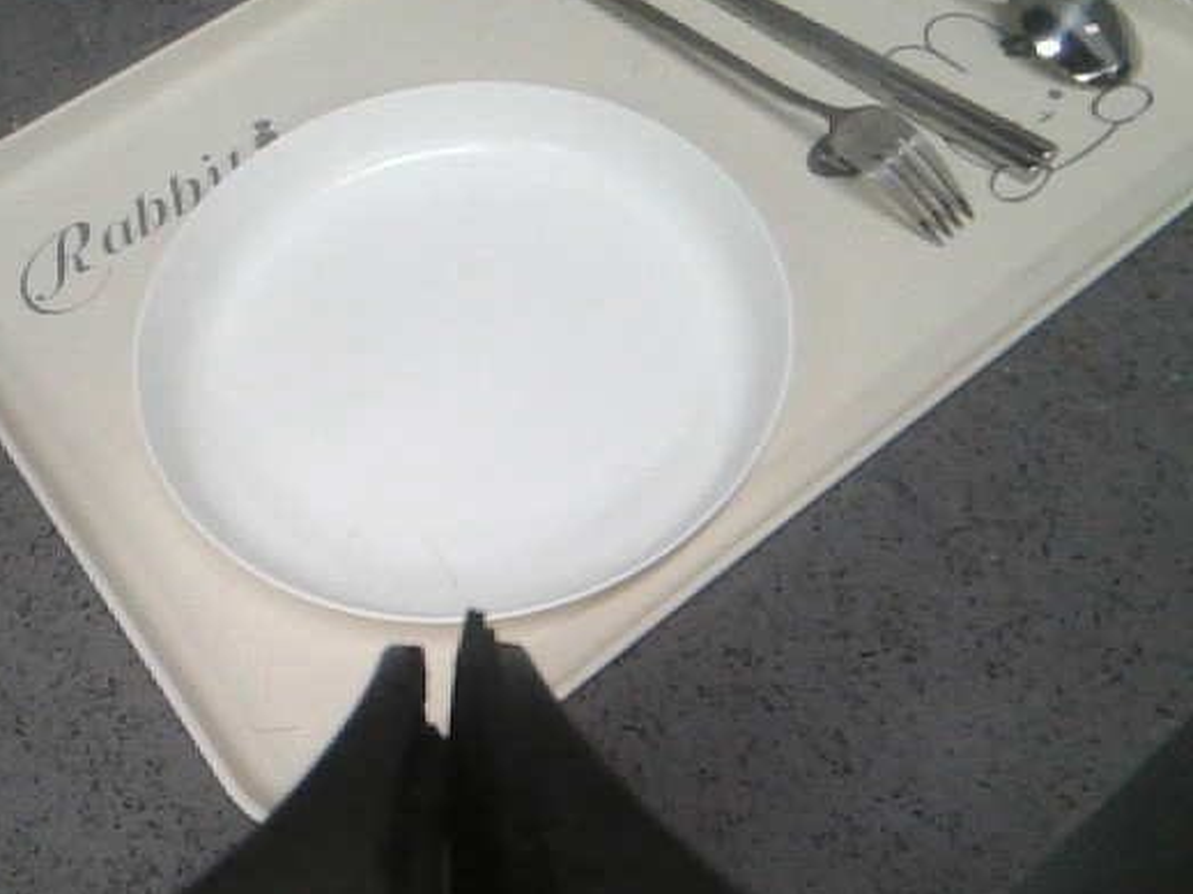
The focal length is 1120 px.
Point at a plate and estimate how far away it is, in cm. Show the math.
Position in the image: (463, 348)
Edges: (136, 352), (791, 352)
Size in pixels = 791 − 136 = 655 px
Physical size ≈ 18.3 cm
Depth = focal length × physical size ÷ size in pixels = 1120 × 18.3 ÷ 655 = 31.3 cm
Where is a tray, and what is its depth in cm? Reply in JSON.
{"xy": [24, 313], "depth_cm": 35.7}
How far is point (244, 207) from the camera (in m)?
0.351
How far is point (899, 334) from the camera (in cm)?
31.9
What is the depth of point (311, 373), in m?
0.333
